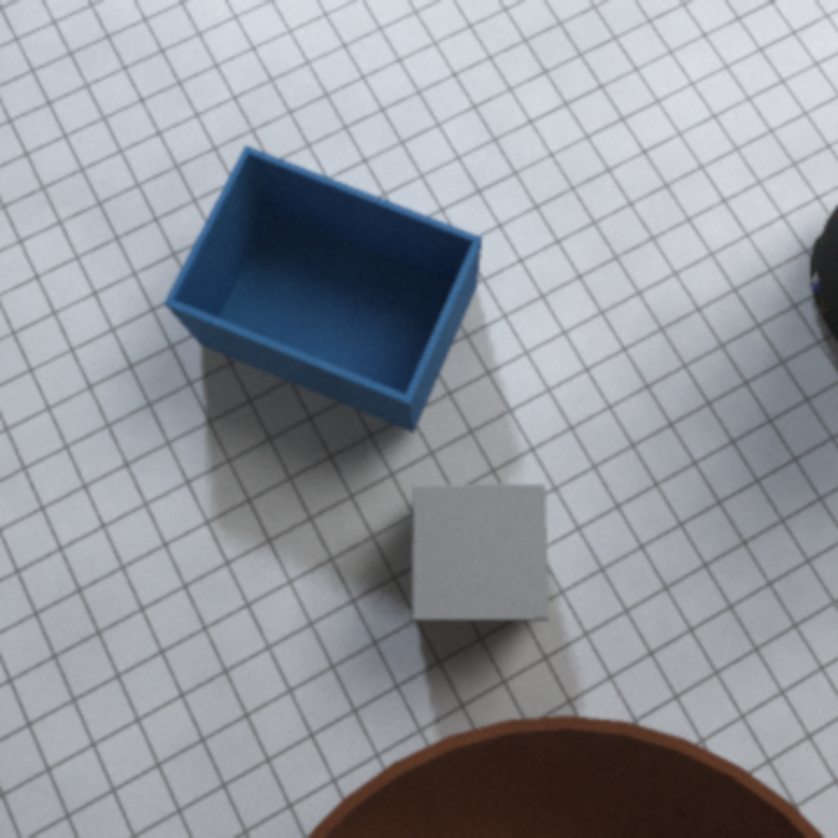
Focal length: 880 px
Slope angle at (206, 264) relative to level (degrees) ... 89
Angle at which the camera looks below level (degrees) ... 77
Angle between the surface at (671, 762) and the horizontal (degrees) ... 70
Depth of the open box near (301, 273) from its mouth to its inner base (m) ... 0.037
